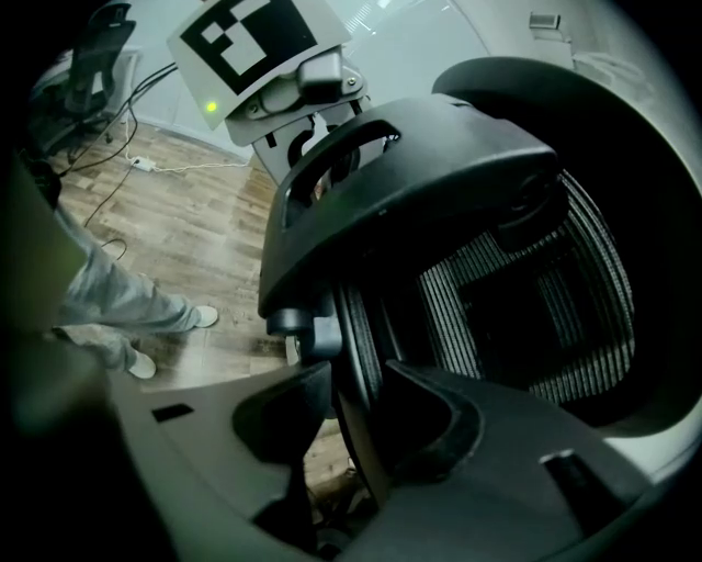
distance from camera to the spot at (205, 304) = 28 in.
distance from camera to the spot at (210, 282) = 30 in.
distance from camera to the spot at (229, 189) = 43 in.
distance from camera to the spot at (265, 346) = 33 in.
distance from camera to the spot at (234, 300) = 33 in.
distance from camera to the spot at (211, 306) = 29 in.
